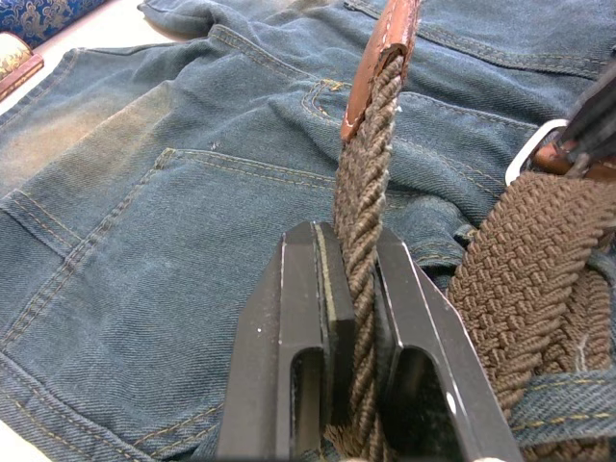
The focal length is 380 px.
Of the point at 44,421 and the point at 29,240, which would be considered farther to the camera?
the point at 29,240

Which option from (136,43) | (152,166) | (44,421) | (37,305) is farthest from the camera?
(136,43)

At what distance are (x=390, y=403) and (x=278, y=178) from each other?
0.158 meters

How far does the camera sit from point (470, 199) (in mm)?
160

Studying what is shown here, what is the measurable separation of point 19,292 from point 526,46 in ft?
1.060

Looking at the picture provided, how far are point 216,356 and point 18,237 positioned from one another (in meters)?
0.160

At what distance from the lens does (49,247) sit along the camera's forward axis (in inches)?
8.46

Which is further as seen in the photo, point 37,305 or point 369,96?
point 37,305

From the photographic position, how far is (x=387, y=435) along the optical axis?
0.203 feet

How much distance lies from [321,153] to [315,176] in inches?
0.64

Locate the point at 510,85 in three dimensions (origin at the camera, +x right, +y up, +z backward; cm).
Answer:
(10.5, 7.4, -19.3)

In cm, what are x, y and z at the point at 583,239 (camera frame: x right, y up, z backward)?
(7.6, -0.3, -10.3)

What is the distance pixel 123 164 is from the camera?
0.247 m

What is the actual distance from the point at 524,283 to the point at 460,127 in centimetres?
11.5

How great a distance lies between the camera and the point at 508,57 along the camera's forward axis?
22.6 cm

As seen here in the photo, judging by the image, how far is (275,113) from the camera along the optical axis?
238 mm

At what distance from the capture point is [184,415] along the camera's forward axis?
0.139 m

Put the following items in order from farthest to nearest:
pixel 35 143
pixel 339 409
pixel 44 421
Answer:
pixel 35 143 > pixel 44 421 > pixel 339 409

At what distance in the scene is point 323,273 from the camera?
6.7 centimetres

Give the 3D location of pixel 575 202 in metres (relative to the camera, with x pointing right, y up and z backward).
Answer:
(0.086, 0.008, -0.120)

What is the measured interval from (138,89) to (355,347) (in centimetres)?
31.7

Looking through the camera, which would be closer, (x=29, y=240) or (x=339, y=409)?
(x=339, y=409)

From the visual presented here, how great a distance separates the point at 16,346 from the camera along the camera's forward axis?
179mm
